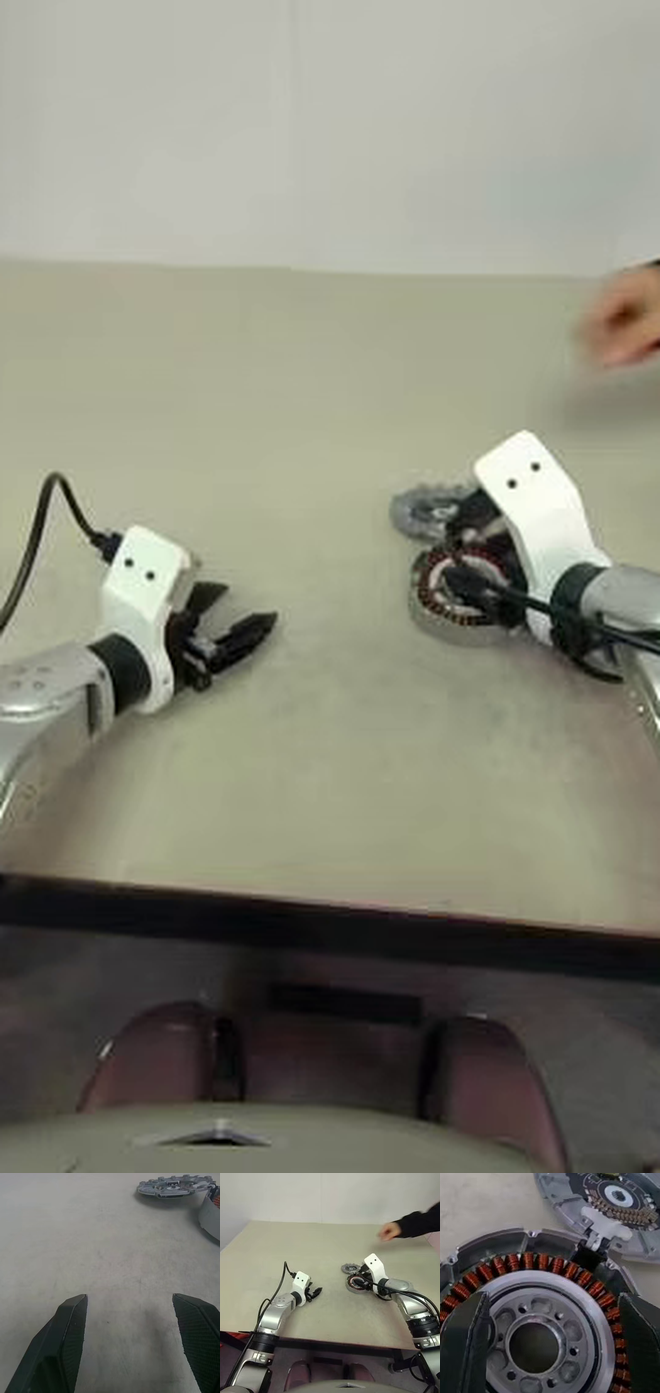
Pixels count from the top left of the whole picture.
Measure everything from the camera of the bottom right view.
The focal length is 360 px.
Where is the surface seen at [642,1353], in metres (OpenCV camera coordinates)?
(0.020, 0.015, 0.083)

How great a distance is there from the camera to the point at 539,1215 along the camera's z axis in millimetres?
159

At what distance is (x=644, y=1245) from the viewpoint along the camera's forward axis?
0.135 metres

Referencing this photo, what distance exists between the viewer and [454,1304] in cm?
11.1

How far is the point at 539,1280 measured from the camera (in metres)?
0.120

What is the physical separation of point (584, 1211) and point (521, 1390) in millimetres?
66

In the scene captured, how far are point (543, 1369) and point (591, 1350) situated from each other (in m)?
0.016

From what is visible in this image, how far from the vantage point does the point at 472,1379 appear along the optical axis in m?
0.070

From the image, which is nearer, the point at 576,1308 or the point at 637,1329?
the point at 637,1329

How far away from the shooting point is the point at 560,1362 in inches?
4.43

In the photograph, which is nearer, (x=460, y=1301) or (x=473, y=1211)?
(x=460, y=1301)

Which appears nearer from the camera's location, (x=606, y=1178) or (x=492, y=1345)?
(x=492, y=1345)

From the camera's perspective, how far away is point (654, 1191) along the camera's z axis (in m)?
0.165

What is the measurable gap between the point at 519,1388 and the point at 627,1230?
6.9 centimetres

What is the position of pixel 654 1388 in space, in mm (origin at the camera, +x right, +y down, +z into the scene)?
(21, 21, 75)

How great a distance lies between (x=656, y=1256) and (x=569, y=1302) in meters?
0.040

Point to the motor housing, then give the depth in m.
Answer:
(443, 1272), 0.111 m

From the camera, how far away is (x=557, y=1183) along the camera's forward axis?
0.462ft
